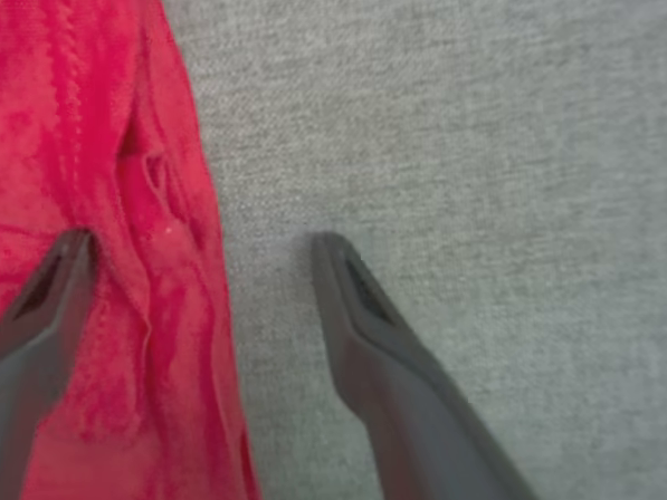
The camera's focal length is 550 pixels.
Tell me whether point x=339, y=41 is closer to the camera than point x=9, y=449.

no

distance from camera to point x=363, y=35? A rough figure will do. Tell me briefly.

The camera is separated from point x=363, y=35 by 0.09 m.

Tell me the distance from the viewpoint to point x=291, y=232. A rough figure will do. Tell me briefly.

The camera is separated from point x=291, y=232 by 0.10 m.

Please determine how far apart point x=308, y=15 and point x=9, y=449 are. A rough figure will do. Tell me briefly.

Point x=308, y=15 and point x=9, y=449 are 0.08 m apart.

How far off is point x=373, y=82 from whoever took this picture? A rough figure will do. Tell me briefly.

From where the picture was taken, point x=373, y=82 is about 0.10 m away.

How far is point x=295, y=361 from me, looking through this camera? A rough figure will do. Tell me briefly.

Measured from the camera, point x=295, y=361 is 0.10 m away.

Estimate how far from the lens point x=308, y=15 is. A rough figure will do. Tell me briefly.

The estimated depth of point x=308, y=15 from the camera is 0.09 m.

